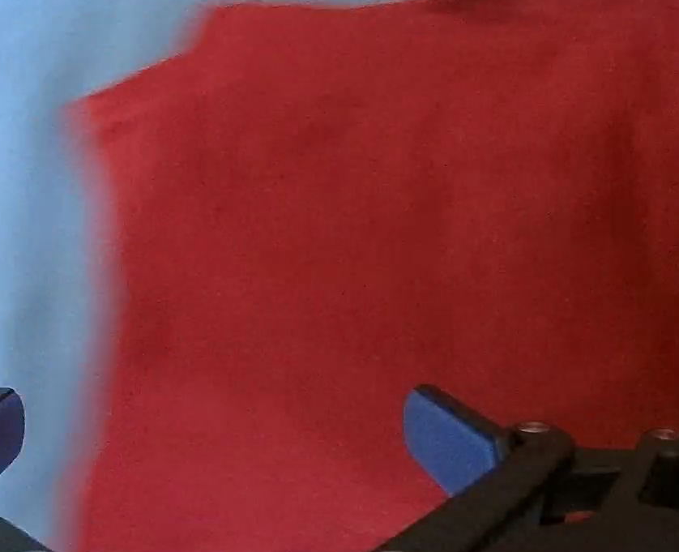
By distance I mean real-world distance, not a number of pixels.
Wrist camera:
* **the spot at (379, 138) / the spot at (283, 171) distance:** 42 millimeters
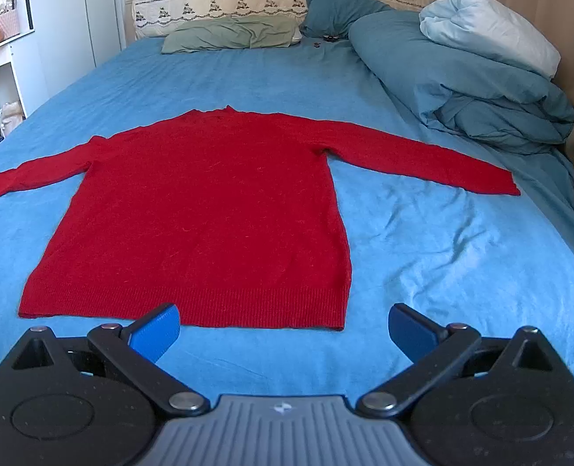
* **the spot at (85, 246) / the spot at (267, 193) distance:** 282 millimeters
